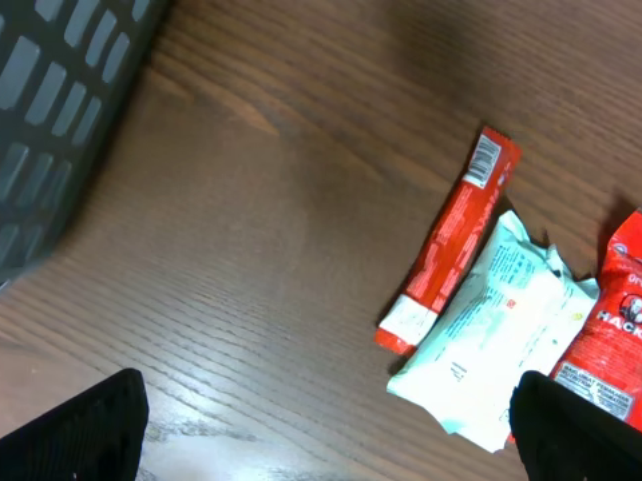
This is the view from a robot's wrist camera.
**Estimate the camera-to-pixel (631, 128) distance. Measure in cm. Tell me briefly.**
29.1 cm.

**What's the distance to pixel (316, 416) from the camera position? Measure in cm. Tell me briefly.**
27.5 cm.

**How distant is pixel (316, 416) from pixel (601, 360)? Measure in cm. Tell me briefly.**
Approximately 17.7 cm.

